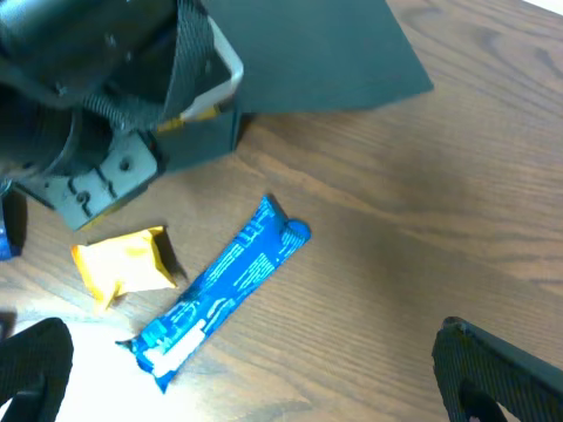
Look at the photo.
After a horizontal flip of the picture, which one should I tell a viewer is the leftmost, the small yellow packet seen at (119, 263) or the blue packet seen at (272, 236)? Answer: The blue packet
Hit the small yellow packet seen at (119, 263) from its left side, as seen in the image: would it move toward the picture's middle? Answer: Yes
